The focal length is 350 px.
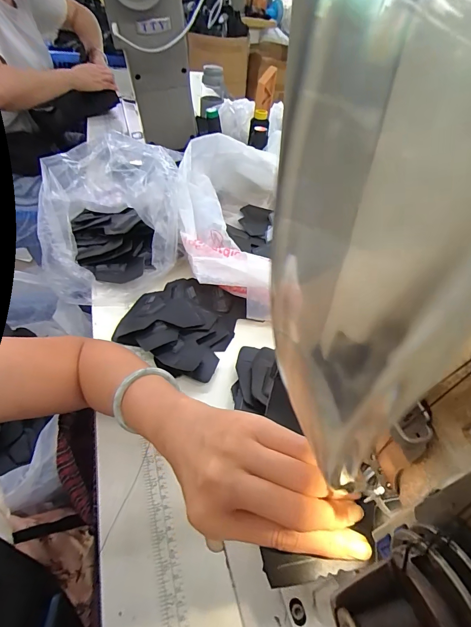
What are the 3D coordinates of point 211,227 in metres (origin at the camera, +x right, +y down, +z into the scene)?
(-0.038, -0.139, 0.557)

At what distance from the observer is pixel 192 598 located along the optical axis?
31.0 centimetres

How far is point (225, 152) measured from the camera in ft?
2.262

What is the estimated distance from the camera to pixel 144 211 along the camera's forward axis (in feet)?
1.878

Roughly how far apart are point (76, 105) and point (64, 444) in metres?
1.058

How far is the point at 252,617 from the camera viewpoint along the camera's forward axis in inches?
11.94

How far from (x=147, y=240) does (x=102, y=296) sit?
0.440 ft

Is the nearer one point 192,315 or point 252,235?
point 192,315

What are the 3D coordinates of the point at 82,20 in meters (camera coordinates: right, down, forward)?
(-0.512, -0.982, 1.158)

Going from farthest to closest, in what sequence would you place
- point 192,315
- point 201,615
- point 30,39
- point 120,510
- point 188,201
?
point 30,39 > point 188,201 > point 192,315 > point 120,510 > point 201,615

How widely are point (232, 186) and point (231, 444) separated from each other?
0.703 m

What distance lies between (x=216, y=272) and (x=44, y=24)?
1335 millimetres

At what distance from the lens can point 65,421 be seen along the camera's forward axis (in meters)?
0.501

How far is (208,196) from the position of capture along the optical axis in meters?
0.607

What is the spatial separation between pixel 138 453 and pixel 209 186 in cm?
47.2

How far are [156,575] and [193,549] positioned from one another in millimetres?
39

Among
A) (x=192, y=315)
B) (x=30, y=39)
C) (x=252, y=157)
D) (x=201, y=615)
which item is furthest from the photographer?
(x=30, y=39)

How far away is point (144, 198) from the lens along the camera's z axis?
0.556m

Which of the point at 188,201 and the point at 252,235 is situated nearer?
the point at 188,201

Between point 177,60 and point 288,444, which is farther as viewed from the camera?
point 177,60

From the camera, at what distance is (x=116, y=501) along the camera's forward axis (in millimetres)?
357

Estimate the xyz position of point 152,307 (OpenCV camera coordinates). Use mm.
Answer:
(-124, -9, 521)

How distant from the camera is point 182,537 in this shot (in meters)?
0.341
